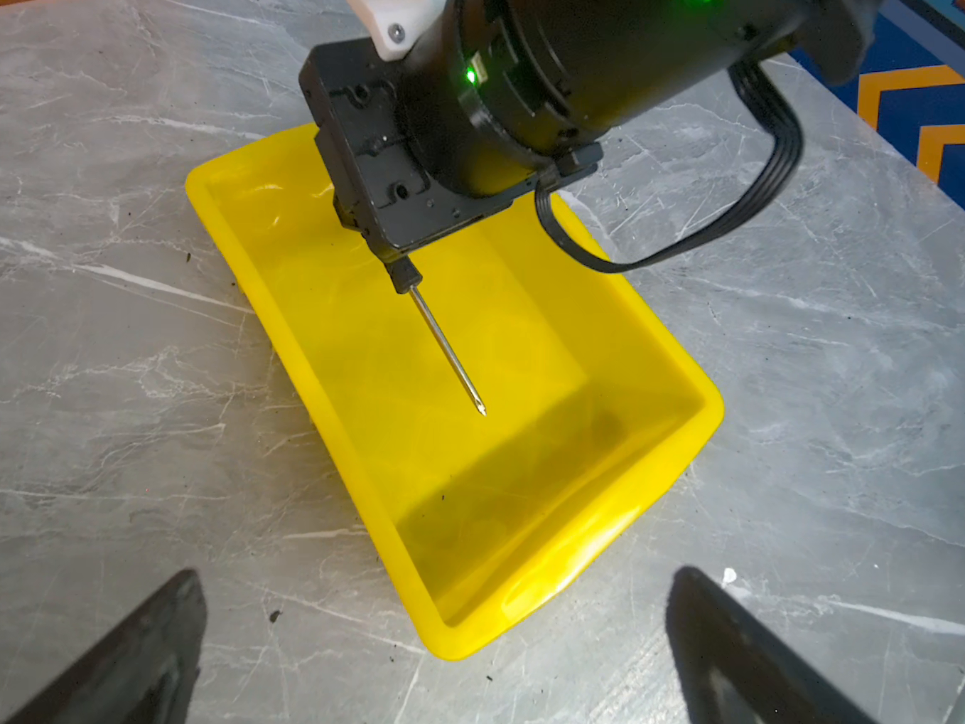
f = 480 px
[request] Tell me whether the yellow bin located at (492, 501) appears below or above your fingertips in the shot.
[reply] Above.
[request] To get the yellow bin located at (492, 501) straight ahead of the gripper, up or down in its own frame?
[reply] Down.
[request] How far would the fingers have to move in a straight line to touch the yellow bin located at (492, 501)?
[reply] 178mm.
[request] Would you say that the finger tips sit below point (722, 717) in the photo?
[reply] No.
